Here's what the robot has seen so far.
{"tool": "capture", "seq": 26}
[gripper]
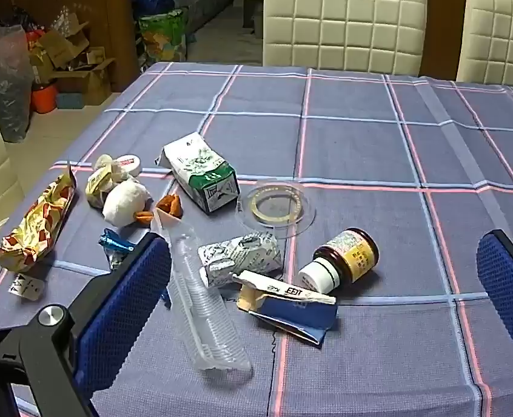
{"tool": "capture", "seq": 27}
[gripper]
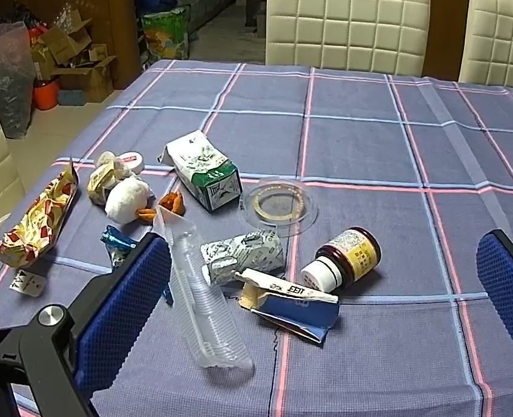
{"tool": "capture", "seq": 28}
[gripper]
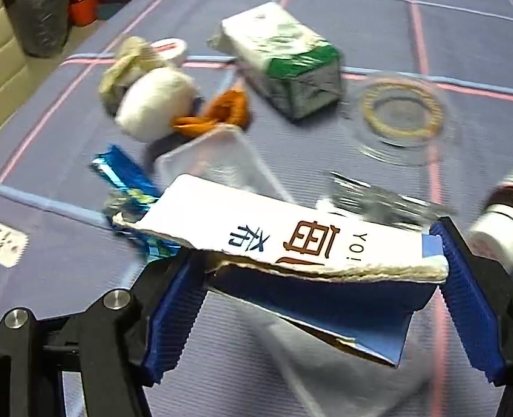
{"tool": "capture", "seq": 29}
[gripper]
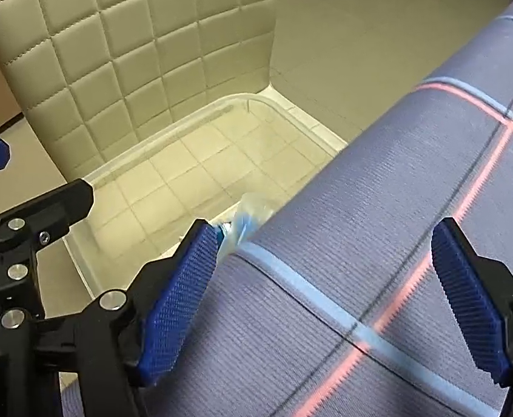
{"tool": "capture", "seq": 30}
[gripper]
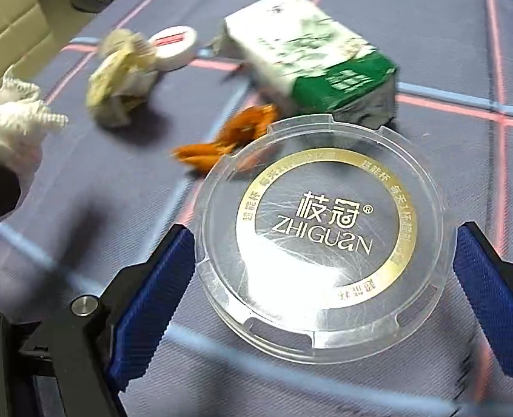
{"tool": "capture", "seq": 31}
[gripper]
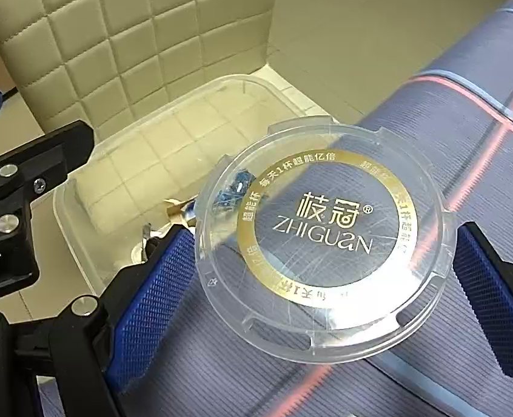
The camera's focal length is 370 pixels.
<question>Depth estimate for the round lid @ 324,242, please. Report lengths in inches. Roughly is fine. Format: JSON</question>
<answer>{"result_in": 4}</answer>
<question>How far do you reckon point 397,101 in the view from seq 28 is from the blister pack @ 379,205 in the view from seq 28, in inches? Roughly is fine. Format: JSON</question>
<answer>{"result_in": 4}</answer>
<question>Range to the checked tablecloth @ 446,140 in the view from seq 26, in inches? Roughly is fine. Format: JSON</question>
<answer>{"result_in": 20}</answer>
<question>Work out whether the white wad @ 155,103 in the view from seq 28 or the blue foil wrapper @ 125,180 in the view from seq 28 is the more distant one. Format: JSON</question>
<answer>{"result": "white wad"}</answer>
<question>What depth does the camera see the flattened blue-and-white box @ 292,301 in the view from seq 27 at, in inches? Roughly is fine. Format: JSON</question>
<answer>{"result_in": 12}</answer>
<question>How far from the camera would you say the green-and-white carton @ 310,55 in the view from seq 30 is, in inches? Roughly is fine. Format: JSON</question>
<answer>{"result_in": 7}</answer>
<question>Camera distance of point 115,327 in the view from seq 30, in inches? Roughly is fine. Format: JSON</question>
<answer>{"result_in": 3}</answer>
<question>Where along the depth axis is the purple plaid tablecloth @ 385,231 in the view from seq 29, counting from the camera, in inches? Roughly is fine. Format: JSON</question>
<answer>{"result_in": 6}</answer>
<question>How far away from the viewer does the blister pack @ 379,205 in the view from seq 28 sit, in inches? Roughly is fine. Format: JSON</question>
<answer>{"result_in": 8}</answer>
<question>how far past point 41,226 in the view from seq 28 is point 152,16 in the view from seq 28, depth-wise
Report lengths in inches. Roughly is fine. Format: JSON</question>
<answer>{"result_in": 6}</answer>
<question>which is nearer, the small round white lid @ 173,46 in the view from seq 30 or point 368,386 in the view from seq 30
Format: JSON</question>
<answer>{"result": "point 368,386 in the view from seq 30"}</answer>
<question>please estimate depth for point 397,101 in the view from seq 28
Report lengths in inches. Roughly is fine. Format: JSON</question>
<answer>{"result_in": 10}</answer>
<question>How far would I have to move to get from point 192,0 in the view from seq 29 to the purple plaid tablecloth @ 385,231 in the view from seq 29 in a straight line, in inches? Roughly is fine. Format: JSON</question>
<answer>{"result_in": 15}</answer>
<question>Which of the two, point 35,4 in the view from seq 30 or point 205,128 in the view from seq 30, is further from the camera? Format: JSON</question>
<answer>{"result": "point 35,4 in the view from seq 30"}</answer>
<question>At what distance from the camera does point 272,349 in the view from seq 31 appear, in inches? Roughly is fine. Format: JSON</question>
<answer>{"result_in": 4}</answer>
